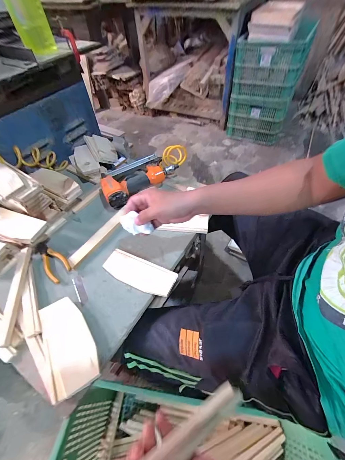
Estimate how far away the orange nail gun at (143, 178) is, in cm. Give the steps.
Edges: (102, 201), (185, 152)
Physical span ~ 32.5 cm
Span in pixels = sqrt((185 - 102)**2 + (201 - 152)**2) = 96 px
Focal length ~ 200 px
Depth = focal length * physical span / span in pixels = 200 * 32.5 / 96 = 67.7 cm
